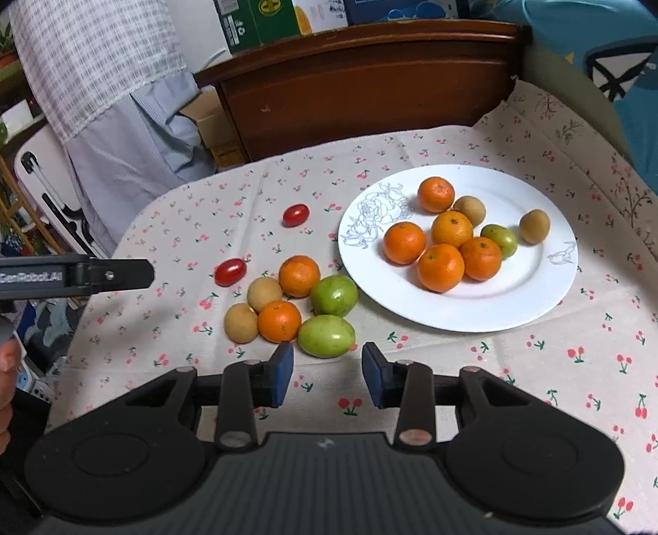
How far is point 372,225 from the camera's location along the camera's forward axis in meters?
0.262

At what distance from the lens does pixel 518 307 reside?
0.562ft

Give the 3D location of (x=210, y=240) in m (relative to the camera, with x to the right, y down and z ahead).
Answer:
(-0.128, -0.040, 0.325)

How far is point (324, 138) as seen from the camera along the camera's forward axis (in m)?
0.445

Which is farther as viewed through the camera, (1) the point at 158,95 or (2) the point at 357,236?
(1) the point at 158,95

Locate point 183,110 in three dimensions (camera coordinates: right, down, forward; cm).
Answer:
(-32.5, -37.8, 57.2)

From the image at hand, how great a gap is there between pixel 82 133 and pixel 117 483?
29.29 inches

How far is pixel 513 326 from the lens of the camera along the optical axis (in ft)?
0.531

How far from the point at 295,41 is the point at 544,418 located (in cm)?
44.3

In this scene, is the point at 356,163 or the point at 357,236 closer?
the point at 357,236

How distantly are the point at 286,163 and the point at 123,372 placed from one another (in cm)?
32.5

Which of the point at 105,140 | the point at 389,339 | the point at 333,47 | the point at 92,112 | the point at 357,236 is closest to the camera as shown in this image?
the point at 389,339

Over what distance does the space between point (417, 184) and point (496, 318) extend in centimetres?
17.1

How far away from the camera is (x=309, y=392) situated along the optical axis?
0.595 ft

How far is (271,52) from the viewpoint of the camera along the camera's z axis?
0.332 meters

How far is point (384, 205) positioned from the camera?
0.278 meters

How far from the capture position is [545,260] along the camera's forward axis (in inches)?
7.57

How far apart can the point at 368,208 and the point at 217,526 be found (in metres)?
0.269

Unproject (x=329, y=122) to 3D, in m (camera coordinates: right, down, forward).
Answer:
(0.006, -0.232, 0.424)

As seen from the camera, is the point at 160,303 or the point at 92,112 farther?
the point at 92,112

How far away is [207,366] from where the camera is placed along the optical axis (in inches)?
8.29

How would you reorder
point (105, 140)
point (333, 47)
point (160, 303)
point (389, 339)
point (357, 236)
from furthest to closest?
point (105, 140)
point (333, 47)
point (160, 303)
point (357, 236)
point (389, 339)

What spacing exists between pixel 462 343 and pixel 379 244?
0.107m
